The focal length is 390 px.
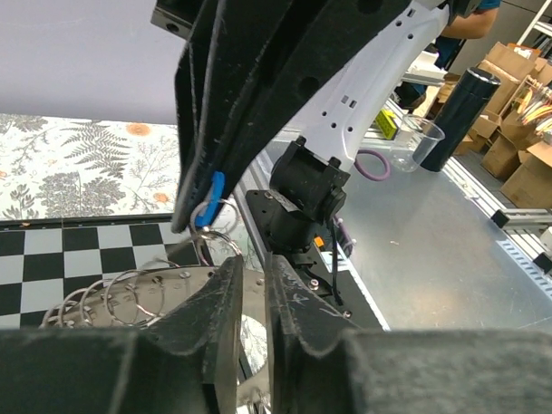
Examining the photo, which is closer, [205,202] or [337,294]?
[205,202]

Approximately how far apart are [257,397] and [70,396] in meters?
0.358

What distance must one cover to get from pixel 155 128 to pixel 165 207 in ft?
0.658

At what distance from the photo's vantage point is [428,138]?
31.30 inches

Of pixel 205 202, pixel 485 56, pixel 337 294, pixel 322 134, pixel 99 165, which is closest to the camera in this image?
pixel 205 202

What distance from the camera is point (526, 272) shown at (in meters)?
0.669

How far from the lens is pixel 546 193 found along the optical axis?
256.3 cm

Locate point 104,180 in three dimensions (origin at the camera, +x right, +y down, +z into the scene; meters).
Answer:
(-0.239, -0.037, 0.534)

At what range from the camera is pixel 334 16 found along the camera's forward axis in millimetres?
116

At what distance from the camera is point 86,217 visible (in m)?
0.448

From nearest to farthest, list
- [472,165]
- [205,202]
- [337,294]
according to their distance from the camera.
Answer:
[205,202] → [337,294] → [472,165]

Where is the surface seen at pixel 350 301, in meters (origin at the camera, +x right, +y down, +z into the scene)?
(0.094, 0.120, 0.496)

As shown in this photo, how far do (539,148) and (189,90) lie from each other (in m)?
3.039

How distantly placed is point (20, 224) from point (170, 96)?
0.363 m

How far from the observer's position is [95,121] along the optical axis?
630mm

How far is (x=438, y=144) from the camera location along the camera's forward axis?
80.9cm

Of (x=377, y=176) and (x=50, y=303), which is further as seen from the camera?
(x=377, y=176)

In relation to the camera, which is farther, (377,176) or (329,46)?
(377,176)

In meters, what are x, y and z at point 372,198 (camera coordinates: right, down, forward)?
(0.170, -0.014, 0.701)

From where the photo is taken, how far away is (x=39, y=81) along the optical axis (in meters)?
0.593

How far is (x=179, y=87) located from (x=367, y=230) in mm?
495

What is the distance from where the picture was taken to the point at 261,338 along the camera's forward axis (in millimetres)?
420

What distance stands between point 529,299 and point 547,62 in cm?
346.7
